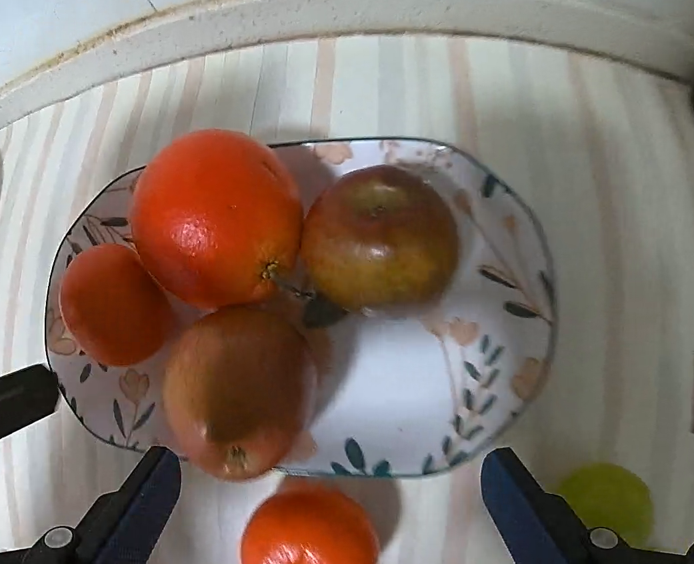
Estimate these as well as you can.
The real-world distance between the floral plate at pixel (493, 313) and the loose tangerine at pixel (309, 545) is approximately 0.132 meters.
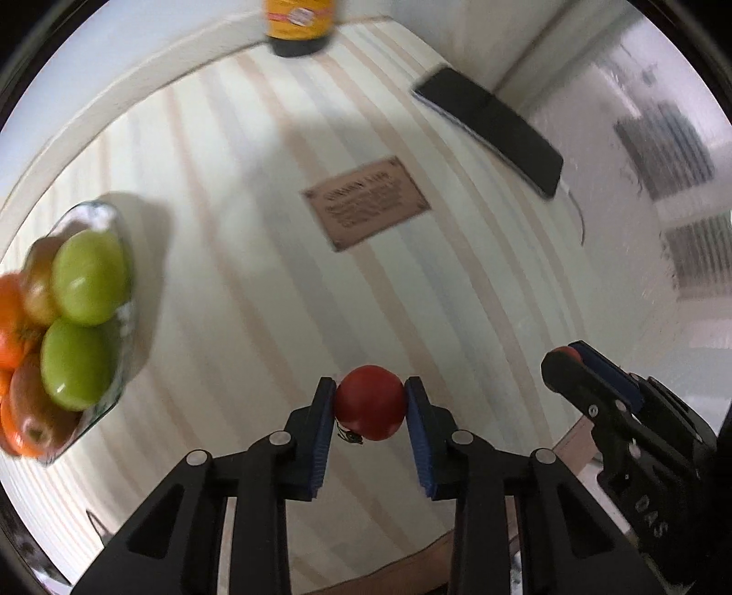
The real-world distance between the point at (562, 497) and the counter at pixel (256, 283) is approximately 0.176 meters.
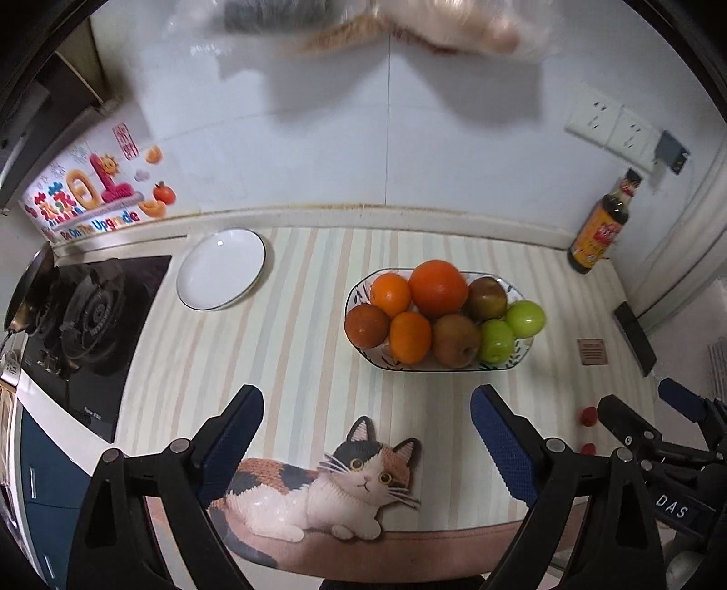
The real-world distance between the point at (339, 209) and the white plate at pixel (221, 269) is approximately 0.234 meters.
